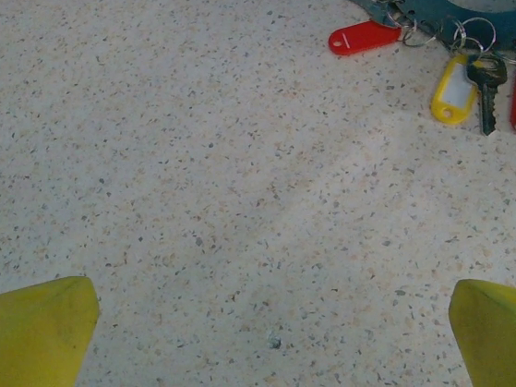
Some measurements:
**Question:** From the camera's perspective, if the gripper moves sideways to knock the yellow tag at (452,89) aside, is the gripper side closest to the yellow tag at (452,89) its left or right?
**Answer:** right

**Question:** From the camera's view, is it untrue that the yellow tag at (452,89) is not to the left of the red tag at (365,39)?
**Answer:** no

